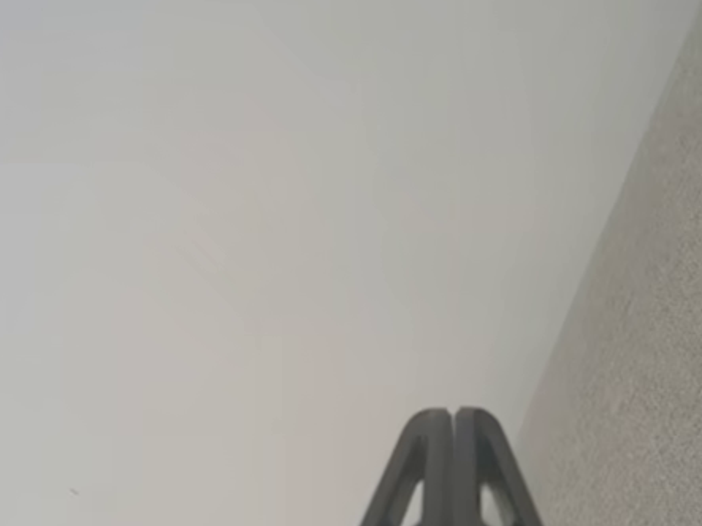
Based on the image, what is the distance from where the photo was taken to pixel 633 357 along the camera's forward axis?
1.013 feet

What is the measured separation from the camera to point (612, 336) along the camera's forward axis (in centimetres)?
33.5

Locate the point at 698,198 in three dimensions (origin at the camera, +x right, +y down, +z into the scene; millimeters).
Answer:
(130, -24, 283)

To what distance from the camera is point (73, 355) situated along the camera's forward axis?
23.07 inches

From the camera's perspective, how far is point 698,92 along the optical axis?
1.008 ft

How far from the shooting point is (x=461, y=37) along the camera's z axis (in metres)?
0.487

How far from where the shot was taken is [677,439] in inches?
10.18

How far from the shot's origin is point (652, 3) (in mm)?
479

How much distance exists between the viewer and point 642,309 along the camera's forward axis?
0.310 metres

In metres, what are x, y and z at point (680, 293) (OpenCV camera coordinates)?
(0.122, 0.012, 0.280)

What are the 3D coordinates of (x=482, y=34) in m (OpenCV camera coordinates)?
(0.082, -0.141, 0.486)

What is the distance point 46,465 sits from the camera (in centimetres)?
62.5
